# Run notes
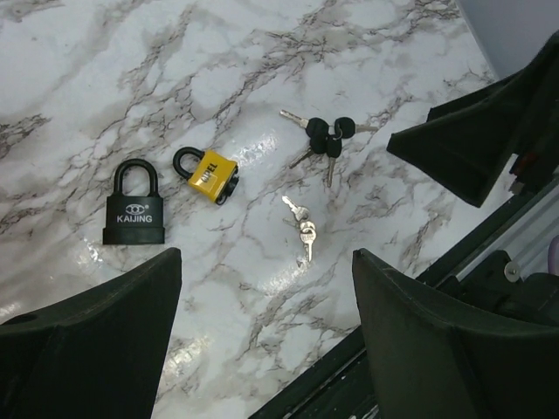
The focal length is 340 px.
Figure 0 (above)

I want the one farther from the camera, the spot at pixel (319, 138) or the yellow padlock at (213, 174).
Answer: the spot at pixel (319, 138)
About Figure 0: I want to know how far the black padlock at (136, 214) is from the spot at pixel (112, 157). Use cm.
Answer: 7.1 cm
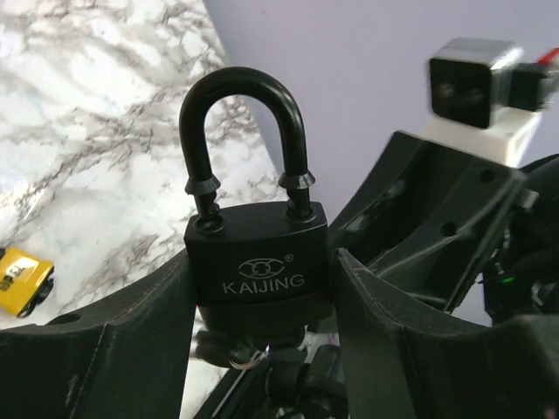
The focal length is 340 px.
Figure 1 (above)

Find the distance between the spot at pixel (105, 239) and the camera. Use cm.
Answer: 36.3 cm
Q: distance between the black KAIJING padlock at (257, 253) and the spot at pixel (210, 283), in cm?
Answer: 2.3 cm
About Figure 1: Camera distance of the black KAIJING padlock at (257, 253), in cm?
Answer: 12.1 cm
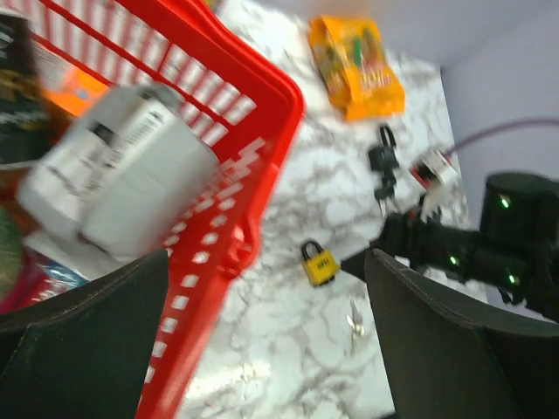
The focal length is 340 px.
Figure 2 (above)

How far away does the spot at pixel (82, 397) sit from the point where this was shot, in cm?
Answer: 8.4 cm
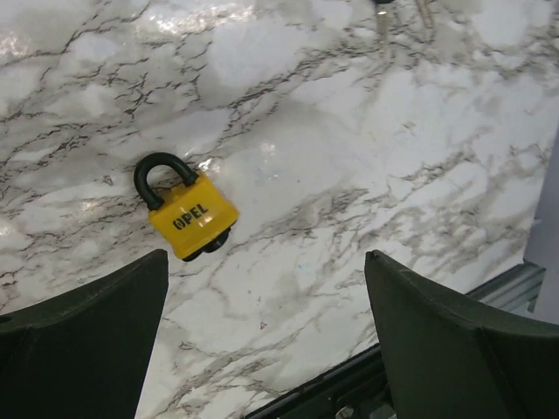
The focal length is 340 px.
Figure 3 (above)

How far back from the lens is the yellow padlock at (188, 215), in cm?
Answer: 20.8 cm
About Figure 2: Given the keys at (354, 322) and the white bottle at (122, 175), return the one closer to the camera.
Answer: the white bottle
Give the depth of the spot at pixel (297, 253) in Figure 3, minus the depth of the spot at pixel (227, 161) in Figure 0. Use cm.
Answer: -6.2 cm
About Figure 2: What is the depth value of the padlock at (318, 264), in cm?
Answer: 50.9 cm
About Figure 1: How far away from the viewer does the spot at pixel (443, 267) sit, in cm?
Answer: 18.3 cm
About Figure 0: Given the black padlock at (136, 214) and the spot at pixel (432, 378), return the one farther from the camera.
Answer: the black padlock at (136, 214)
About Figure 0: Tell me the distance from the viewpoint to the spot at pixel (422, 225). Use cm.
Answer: 45.8 cm
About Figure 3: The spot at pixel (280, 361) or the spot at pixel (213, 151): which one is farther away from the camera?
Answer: the spot at pixel (280, 361)
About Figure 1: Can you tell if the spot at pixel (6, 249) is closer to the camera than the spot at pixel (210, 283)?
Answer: no
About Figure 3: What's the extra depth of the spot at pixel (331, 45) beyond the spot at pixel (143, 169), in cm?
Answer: 3.7 cm
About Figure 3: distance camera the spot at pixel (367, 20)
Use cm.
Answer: 24.2 cm
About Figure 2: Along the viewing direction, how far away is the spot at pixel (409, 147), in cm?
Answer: 71.9 cm
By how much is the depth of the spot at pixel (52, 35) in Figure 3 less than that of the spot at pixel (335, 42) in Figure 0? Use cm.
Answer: 27.0 cm
